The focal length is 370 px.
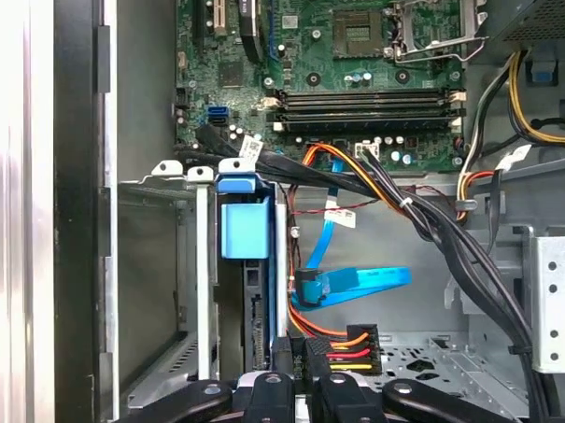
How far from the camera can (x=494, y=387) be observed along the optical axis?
0.23m

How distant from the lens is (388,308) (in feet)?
1.08

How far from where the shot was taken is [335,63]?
318mm

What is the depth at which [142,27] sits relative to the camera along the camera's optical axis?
0.25 m

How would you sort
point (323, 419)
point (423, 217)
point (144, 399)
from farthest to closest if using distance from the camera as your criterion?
point (423, 217)
point (144, 399)
point (323, 419)

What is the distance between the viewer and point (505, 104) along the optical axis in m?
0.32

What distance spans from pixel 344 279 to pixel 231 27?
0.24 m

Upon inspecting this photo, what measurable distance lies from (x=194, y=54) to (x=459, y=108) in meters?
0.23

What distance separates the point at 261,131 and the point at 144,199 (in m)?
0.12

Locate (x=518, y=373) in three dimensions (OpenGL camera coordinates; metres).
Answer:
(0.157, -0.108, -0.247)

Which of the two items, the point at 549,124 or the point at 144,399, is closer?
the point at 144,399

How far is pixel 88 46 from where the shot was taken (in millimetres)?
165

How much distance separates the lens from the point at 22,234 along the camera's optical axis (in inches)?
13.66

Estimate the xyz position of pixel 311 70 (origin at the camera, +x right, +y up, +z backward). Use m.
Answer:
(0.025, 0.121, -0.319)

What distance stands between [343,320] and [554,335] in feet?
0.61

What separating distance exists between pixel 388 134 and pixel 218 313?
8.19 inches

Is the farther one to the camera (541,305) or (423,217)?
(423,217)

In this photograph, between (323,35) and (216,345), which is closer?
(216,345)

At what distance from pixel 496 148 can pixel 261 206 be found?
24.3cm

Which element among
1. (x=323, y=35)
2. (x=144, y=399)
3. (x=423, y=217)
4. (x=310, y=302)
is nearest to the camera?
(x=144, y=399)

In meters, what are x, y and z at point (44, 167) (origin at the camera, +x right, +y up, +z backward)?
(-0.228, 0.042, -0.347)

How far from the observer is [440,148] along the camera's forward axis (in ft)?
1.02

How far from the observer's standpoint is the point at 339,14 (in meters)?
0.32
